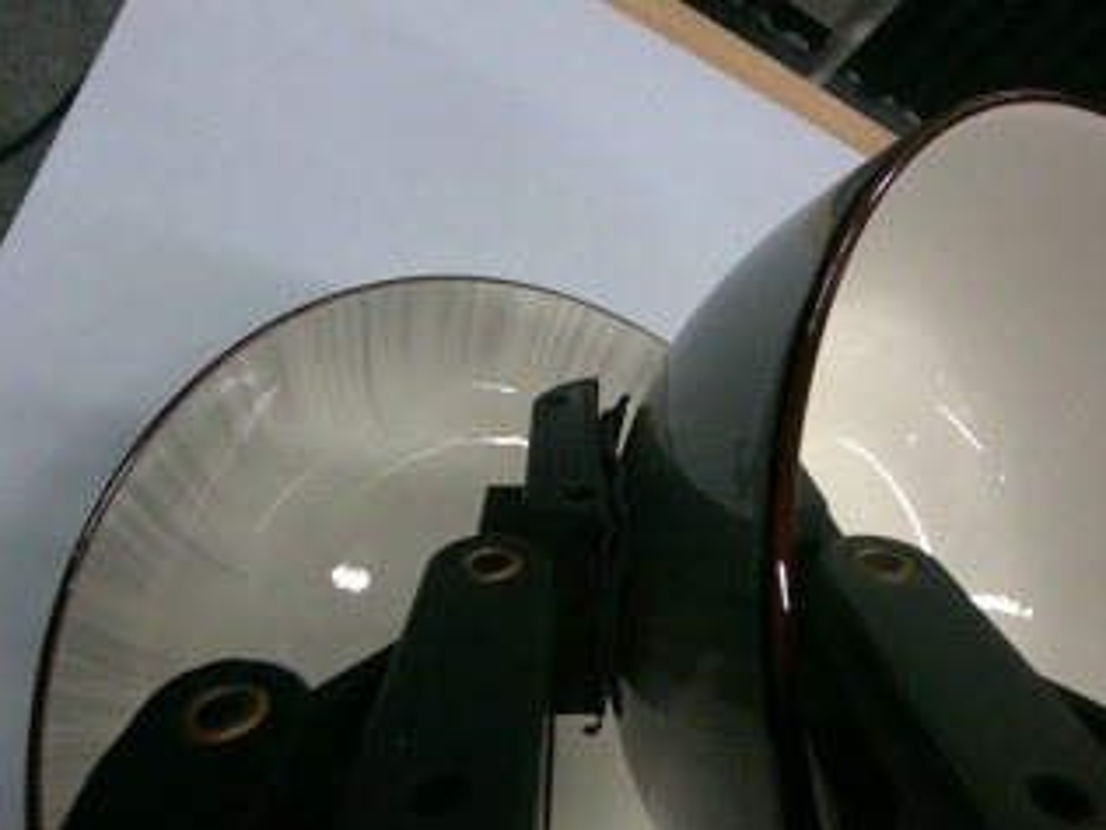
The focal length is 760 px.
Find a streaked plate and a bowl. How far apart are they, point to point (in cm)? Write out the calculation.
Streaked plate: at (334, 457), depth ≈ 16.1 cm
Bowl: at (1037, 404), depth ≈ 17.4 cm
Offset in the image plane ≈ 15.8 cm
Depth offset = 17.4 - 16.1 = 1.3 cm
Straight-line distance = √(offset in the image plane² + depth offset²) = √(15.8² + 1.3²) = 15.9 cm
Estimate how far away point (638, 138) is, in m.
0.309
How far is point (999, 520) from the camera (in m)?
0.178
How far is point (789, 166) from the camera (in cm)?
37.1
